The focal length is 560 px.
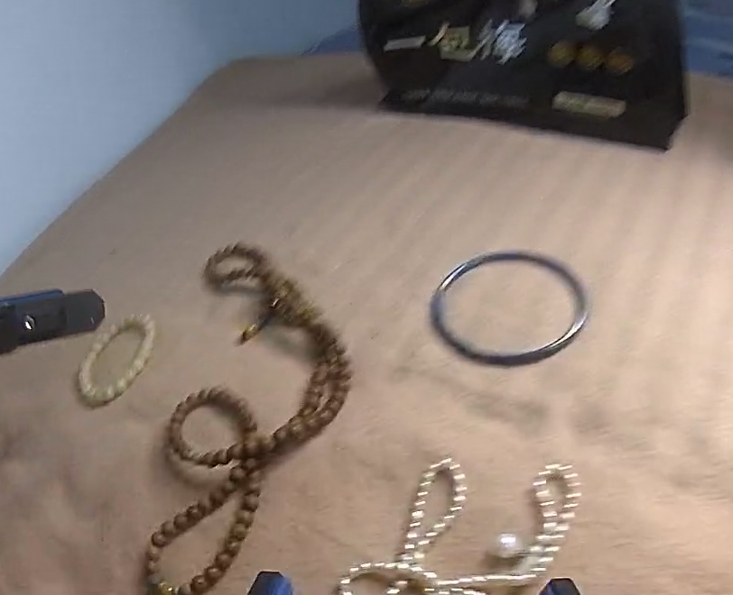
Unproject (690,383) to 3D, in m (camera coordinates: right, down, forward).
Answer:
(0.131, 0.029, 0.196)

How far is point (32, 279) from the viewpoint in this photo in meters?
0.436

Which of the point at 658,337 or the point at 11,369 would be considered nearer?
the point at 658,337

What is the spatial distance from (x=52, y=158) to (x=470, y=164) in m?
0.436

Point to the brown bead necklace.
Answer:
(258, 426)

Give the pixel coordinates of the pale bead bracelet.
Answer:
(118, 361)

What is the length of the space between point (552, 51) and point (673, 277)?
7.55 inches

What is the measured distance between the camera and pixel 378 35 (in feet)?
1.363

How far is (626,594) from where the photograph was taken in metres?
0.144

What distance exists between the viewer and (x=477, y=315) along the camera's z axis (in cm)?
25.4

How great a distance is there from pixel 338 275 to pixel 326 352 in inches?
2.30

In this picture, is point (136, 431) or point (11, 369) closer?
point (136, 431)

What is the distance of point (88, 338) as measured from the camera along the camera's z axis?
0.338 meters

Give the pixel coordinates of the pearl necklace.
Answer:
(467, 585)

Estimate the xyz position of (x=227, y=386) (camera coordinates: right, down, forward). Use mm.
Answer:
(-68, 42, 266)

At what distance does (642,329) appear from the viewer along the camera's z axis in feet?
0.732

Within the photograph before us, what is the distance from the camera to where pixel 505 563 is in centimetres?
16.5

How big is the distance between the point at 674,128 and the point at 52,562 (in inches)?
17.85

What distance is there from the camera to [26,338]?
196 mm

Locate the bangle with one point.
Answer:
[511, 305]

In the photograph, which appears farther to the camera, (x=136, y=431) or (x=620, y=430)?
(x=136, y=431)
